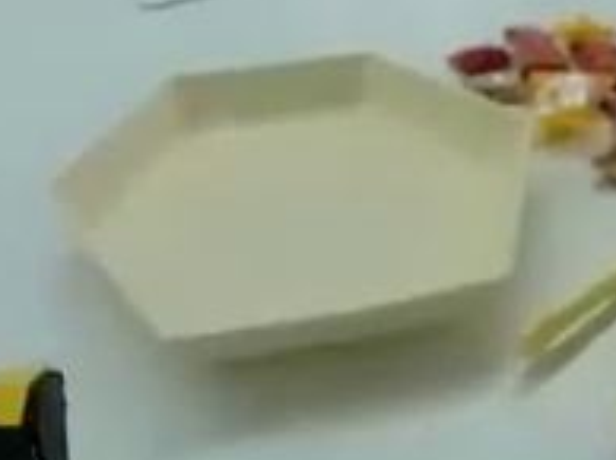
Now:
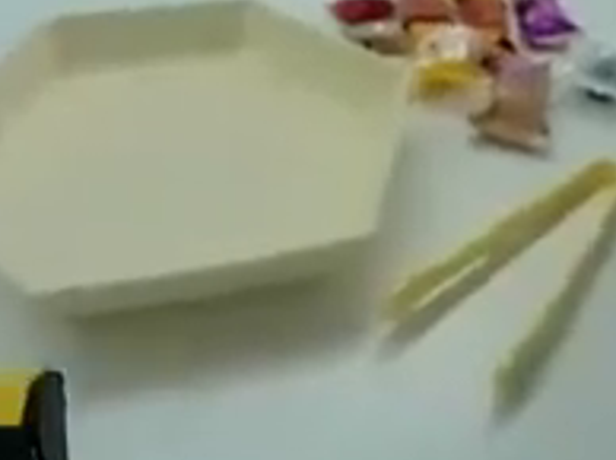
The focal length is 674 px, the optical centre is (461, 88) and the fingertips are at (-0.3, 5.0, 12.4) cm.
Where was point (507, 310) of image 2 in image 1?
out of view
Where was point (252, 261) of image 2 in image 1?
[388, 305]
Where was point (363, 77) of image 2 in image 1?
[485, 126]
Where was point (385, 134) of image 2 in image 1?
[512, 181]
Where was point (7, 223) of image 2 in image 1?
[144, 271]
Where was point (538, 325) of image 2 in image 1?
out of view
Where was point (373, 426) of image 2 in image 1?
out of view
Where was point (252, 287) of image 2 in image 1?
[387, 330]
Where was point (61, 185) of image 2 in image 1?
[194, 236]
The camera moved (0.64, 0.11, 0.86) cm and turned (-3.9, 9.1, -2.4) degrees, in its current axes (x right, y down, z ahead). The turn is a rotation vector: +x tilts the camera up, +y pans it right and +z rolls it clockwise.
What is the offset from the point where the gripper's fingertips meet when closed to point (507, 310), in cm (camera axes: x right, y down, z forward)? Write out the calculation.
Match in image 1: out of view, so can't triangulate
Depth by eye ≈ 23.8 cm
Right of the camera ≈ 1.7 cm
Down from the camera ≈ 8.2 cm
Offset = (right, down, depth) − fingertips = (1.7, 8.2, 23.8) − (-0.3, 5.0, 12.4) = (2.0, 3.2, 11.4) cm
Would closing now pinch that exact spot? no
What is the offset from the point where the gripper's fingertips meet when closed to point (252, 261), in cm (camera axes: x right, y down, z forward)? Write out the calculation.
Match in image 1: (388, 305)
Lens distortion: too large to triangulate
Depth by eye ≈ 19.9 cm
Right of the camera ≈ -6.6 cm
Down from the camera ≈ 5.4 cm
Offset = (right, down, depth) − fingertips = (-6.6, 5.4, 19.9) − (-0.3, 5.0, 12.4) = (-6.3, 0.4, 7.5) cm
Would closing now pinch that exact spot? no
